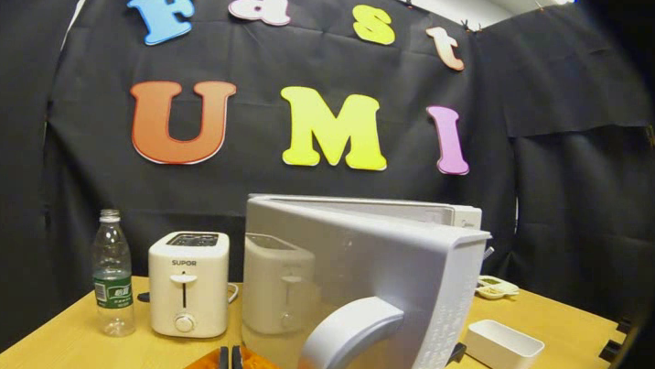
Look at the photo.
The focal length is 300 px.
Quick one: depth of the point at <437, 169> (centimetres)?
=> 98.6cm.
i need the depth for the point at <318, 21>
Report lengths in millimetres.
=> Roughly 924mm from the viewpoint.
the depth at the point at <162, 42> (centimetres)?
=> 70.8cm or so.
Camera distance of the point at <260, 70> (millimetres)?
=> Estimated at 826mm.
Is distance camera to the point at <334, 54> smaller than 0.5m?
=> No.
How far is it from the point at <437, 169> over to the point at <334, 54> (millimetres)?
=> Best guess: 559mm.
